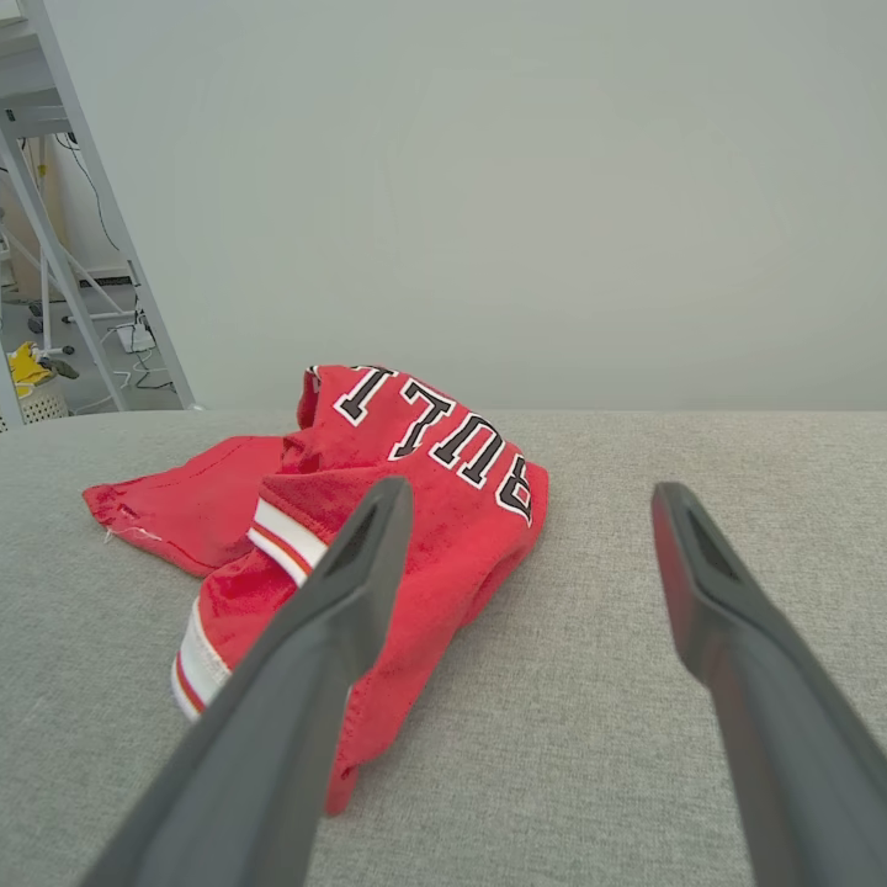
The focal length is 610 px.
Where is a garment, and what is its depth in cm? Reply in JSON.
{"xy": [382, 429], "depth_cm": 27.4}
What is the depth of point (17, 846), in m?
0.22
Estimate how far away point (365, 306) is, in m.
0.74
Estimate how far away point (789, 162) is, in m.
0.55
